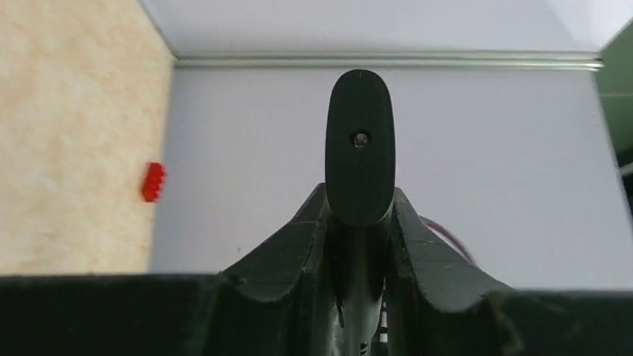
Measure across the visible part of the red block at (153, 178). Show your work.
Physical size ~ 7.0 cm
Endpoints: (147, 201), (159, 162)
Size in the image = sqrt((159 - 147)**2 + (201 - 162)**2) = 41 px
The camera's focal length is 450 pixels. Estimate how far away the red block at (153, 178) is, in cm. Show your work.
Depth = focal length * physical size / size in the image = 450 * 7.0 / 41 = 76.8 cm
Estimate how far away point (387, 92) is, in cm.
10.2
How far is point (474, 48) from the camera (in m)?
0.996
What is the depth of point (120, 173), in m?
0.677
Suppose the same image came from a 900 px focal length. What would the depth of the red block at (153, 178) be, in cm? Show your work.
Depth = focal length * physical size / size in the image = 900 * 7.0 / 41 = 153.7 cm
